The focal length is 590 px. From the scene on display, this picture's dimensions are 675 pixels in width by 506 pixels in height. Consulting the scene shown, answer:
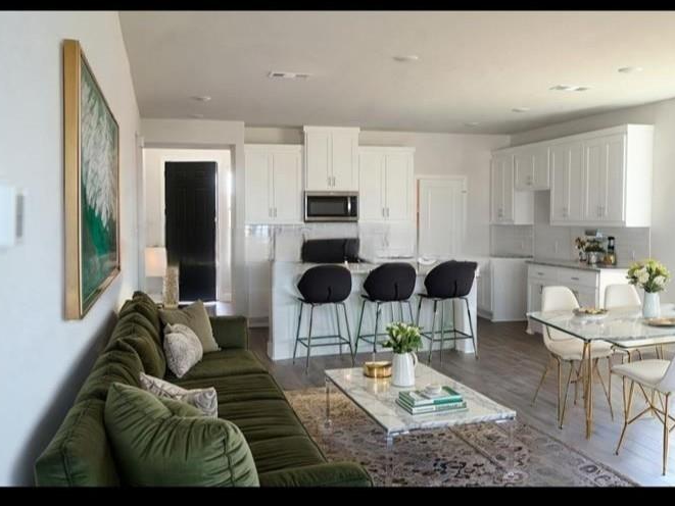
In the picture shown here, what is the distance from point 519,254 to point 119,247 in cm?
607

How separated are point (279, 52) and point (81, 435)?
319cm

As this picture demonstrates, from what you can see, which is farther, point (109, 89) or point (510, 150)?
point (510, 150)

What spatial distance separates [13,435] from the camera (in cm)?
140

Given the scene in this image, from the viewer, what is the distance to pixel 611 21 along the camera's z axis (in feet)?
11.4

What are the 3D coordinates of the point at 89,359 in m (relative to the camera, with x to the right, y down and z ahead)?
(-1.09, 0.47, 2.61)

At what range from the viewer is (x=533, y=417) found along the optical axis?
4060mm

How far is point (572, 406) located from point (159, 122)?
5.38 metres

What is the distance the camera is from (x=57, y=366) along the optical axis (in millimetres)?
1917

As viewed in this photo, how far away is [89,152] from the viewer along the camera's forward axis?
2251 mm

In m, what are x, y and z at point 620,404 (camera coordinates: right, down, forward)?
(2.06, 1.11, 4.36)

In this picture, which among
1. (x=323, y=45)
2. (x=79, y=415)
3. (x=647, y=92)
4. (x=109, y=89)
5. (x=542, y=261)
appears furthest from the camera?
(x=542, y=261)

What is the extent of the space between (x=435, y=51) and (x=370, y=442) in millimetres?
2611

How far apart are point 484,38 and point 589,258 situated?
3817 mm

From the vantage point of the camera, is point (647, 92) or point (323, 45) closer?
point (323, 45)

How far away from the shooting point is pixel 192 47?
3.96m

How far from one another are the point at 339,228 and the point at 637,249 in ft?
11.6

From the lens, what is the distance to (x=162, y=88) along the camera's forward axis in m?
5.25

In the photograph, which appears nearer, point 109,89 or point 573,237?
point 109,89

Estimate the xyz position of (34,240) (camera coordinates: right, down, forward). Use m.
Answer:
(-0.79, -0.03, 1.53)

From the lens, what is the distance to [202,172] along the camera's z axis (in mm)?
9433

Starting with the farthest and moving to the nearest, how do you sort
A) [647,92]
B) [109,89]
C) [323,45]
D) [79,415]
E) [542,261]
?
1. [542,261]
2. [647,92]
3. [323,45]
4. [109,89]
5. [79,415]

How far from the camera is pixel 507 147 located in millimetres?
8476
